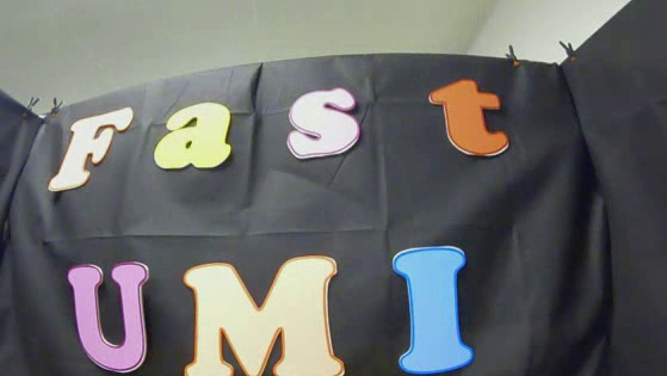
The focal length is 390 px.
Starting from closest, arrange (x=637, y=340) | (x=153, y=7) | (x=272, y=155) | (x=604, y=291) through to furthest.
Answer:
(x=637, y=340) → (x=604, y=291) → (x=272, y=155) → (x=153, y=7)

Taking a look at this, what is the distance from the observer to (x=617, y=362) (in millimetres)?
646

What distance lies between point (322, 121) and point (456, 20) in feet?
6.872

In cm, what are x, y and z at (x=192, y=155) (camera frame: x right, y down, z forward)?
(-41.7, -12.4, 109.8)

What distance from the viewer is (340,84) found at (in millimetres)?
1179

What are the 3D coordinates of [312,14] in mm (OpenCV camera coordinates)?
(-161, -1487, 2599)

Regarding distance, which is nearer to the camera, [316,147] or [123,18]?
[316,147]

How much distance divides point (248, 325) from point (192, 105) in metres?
0.837

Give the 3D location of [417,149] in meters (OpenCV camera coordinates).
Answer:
(0.221, -0.122, 1.011)

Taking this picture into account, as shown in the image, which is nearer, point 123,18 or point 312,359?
point 312,359

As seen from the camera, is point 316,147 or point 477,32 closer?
point 316,147

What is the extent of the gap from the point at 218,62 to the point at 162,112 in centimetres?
214.1

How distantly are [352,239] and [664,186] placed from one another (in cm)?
76.2

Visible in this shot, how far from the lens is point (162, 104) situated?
4.092 feet

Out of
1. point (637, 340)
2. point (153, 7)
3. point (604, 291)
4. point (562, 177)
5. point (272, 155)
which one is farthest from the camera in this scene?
point (153, 7)

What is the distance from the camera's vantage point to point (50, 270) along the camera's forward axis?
952 millimetres

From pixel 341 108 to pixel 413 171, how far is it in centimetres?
31.9

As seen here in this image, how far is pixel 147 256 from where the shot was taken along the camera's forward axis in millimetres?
932

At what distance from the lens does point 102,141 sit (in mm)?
1185

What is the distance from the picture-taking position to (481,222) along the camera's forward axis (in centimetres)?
87.7

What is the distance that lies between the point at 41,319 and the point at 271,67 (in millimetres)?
1206

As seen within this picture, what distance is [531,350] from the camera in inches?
28.06

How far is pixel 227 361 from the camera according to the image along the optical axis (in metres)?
0.778
